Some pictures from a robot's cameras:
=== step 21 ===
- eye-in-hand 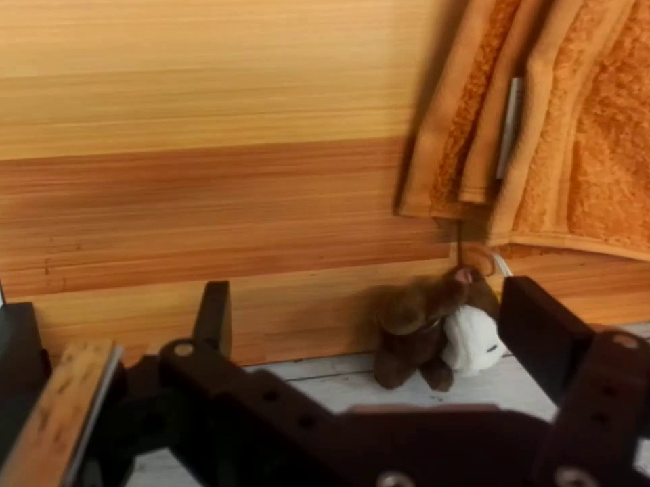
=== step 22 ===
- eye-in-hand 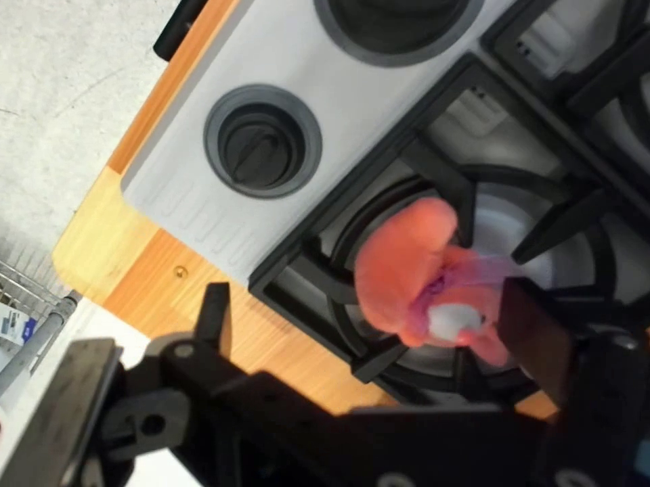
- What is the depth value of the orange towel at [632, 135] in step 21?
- Looking through the camera, the orange towel at [632, 135] in step 21 is about 211 millimetres away.
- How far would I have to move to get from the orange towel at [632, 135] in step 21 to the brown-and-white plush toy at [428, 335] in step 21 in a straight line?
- The Euclidean distance from the orange towel at [632, 135] in step 21 to the brown-and-white plush toy at [428, 335] in step 21 measures 115 millimetres.
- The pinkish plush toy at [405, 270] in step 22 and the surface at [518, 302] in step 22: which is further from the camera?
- Of the two, the pinkish plush toy at [405, 270] in step 22 and the surface at [518, 302] in step 22, the farther is the pinkish plush toy at [405, 270] in step 22.
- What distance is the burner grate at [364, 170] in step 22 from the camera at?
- The estimated depth of the burner grate at [364, 170] in step 22 from the camera is 191 millimetres.
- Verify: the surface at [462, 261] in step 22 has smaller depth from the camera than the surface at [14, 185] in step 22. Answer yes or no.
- yes
